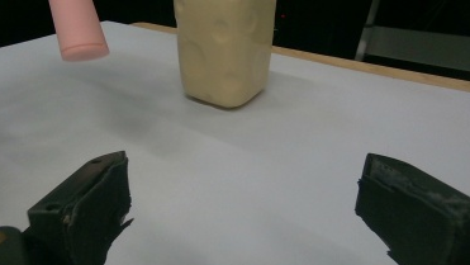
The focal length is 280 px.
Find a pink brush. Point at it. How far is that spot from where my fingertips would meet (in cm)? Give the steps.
Where the fingertips would meet: pixel (236, 167), depth ≈ 11.2 cm
Pink brush: pixel (77, 28), depth ≈ 17.5 cm
Forward = object depth − fingertip depth = 17.5 − 11.2 = 6.3 cm
Right of the fingertips ≈ -9.7 cm
Down from the fingertips ≈ -8.5 cm
Distance = √(forward² + right² + down²) = √(6.3² + (-9.7)² + (-8.5)²) = 14.4 cm
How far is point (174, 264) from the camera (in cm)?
16.1
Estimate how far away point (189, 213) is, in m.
0.190
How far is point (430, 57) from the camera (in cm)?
136.7
